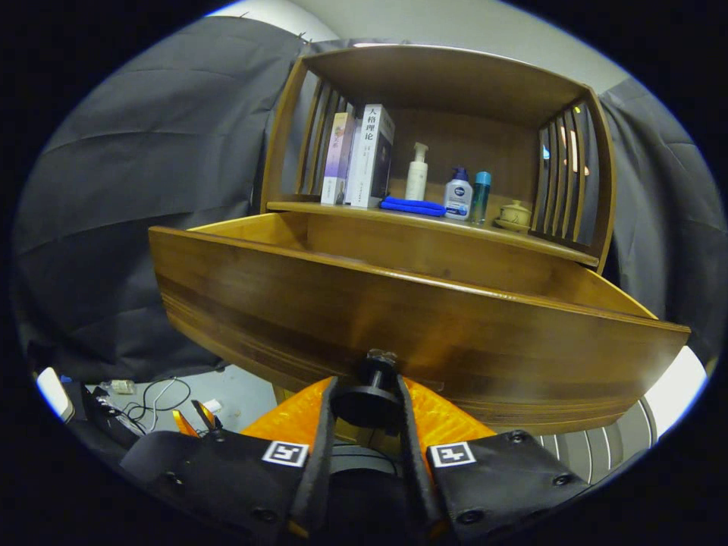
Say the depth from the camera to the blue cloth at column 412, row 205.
0.484 m
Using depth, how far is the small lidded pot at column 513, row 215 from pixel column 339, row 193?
0.390 m
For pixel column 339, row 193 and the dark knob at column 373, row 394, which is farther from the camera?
pixel column 339, row 193
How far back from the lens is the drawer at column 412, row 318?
0.122 m
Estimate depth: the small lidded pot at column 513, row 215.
0.477 m
